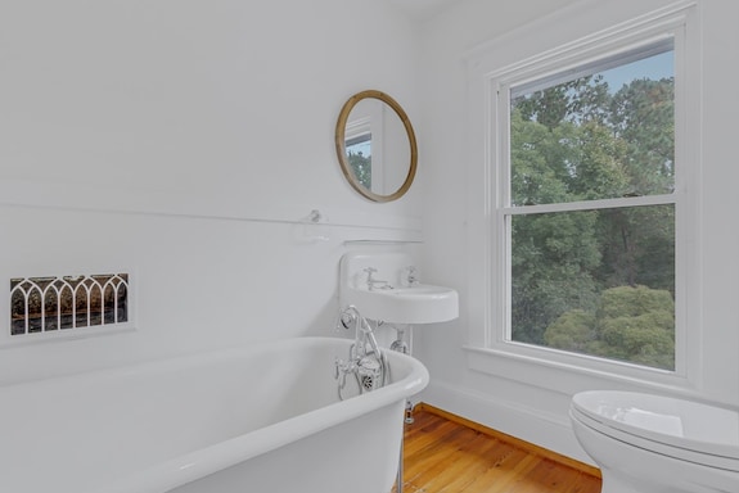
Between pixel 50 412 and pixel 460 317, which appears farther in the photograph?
pixel 460 317

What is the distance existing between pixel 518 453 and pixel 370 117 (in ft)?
6.35

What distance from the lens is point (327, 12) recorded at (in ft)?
6.70

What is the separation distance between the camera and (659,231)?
5.42 ft

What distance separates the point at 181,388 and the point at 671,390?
1.89 meters

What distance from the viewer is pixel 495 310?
217 cm

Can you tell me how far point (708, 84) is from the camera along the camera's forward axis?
149 centimetres

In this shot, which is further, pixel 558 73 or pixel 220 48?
pixel 558 73

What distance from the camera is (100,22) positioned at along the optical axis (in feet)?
4.44

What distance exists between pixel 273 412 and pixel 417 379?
0.71 m

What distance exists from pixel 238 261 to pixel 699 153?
192 centimetres

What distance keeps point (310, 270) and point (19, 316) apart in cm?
109

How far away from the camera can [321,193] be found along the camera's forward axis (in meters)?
1.99

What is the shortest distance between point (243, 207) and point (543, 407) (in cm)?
174

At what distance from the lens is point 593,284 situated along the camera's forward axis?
1841mm

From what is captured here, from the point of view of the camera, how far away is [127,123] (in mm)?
1410

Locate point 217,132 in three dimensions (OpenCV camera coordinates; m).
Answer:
(-0.64, -0.48, 1.64)

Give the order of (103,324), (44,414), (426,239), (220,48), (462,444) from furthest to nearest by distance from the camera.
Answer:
(426,239)
(462,444)
(220,48)
(103,324)
(44,414)

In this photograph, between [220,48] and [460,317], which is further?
[460,317]

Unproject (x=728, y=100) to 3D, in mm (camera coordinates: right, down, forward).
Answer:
(1341, -545, 1444)

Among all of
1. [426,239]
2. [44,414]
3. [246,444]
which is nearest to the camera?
[246,444]

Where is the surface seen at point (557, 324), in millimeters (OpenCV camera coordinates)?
(958, 397, 1954)

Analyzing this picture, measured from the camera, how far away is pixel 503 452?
74.1 inches
